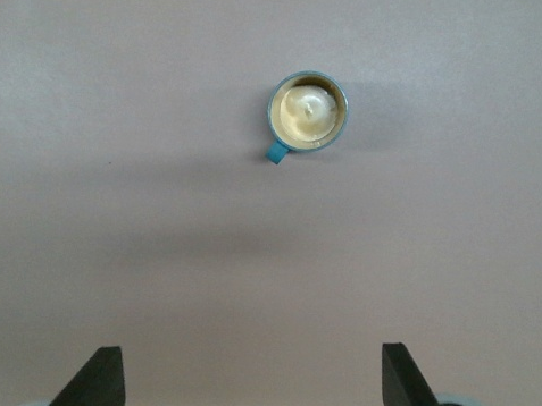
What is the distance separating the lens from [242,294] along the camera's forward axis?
0.598 m

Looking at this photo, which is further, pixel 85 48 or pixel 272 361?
pixel 272 361

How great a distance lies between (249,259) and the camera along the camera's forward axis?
0.587m

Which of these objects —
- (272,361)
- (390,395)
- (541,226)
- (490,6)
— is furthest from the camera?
(272,361)

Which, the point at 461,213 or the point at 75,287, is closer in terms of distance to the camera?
the point at 461,213

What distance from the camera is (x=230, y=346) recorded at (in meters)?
0.616

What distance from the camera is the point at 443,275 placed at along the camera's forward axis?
1.850 ft

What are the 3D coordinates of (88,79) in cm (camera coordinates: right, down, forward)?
(-23.3, -15.7, 56.1)

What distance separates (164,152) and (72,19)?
20.0cm

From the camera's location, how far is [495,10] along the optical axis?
1.617ft

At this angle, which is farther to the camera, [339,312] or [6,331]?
[6,331]

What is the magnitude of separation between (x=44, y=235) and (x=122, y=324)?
6.43 inches

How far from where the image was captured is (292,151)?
0.552m

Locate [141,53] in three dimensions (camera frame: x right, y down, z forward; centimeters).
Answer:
(-16.1, -18.7, 54.7)

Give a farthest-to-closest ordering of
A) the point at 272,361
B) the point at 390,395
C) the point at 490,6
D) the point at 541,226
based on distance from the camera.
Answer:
the point at 272,361 → the point at 541,226 → the point at 490,6 → the point at 390,395

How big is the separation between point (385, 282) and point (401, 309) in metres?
0.042

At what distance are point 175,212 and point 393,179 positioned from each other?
285 mm

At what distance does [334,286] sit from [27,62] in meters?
0.492

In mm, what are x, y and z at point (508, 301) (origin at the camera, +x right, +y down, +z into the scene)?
(308, 128, 562)

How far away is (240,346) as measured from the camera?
0.614m

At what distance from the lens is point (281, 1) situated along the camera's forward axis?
0.516 meters

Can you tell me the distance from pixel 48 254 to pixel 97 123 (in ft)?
0.652

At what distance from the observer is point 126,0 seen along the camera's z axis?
0.535 metres
